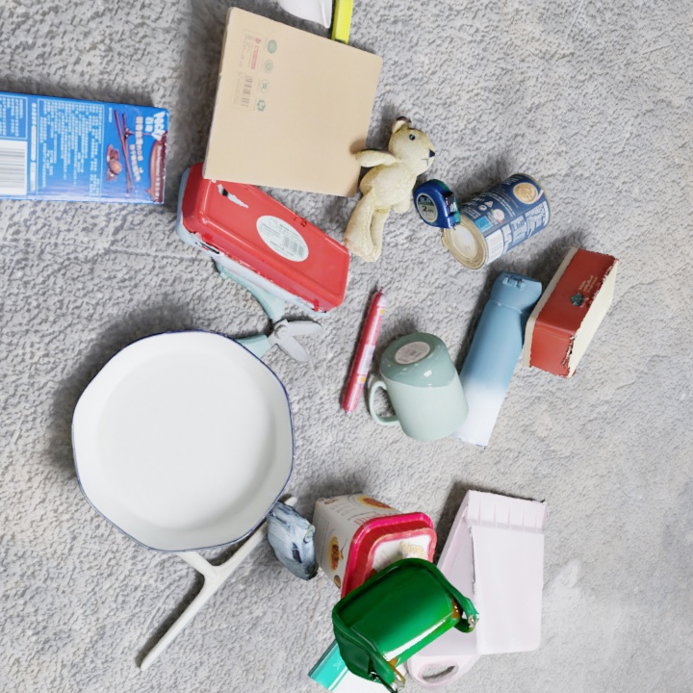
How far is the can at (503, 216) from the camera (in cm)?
103.1
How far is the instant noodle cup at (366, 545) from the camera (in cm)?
102.0
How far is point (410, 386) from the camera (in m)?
0.990
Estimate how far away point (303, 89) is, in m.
0.841
